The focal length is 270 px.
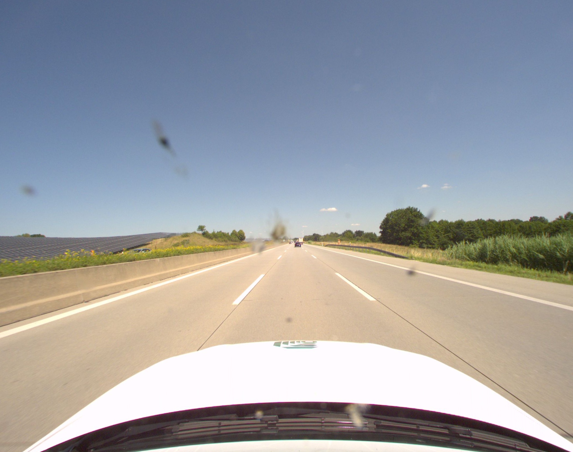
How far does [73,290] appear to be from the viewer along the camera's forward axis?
699cm

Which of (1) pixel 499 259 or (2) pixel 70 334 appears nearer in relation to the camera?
(2) pixel 70 334

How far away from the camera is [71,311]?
6.11 meters

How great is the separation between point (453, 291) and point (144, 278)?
34.5 ft

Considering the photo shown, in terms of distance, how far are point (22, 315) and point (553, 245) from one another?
20.4 meters

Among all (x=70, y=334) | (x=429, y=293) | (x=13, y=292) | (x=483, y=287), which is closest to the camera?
(x=70, y=334)

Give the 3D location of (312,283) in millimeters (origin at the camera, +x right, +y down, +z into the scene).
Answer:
(958, 2053, 9538)

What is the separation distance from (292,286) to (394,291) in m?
3.23

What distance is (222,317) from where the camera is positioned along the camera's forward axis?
5.25 metres

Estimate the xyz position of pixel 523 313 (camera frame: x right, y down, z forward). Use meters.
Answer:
(4.79, 1.74, 5.23)

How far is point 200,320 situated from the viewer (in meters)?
5.10

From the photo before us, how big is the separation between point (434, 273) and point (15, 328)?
44.1ft

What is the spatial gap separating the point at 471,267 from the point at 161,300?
14.9 meters

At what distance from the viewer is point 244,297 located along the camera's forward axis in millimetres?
7298

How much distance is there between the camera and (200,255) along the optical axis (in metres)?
16.5

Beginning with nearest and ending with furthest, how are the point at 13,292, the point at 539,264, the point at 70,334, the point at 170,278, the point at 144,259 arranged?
the point at 70,334 < the point at 13,292 < the point at 144,259 < the point at 170,278 < the point at 539,264

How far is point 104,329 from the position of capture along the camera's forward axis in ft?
15.6

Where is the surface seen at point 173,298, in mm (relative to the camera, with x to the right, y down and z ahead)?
(-3119, 1981, 7350)

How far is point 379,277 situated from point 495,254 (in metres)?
11.7

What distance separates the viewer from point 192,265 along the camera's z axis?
49.3 feet

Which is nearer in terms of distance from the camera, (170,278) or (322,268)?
(170,278)

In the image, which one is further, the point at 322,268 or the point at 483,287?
the point at 322,268

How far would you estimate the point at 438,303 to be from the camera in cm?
607
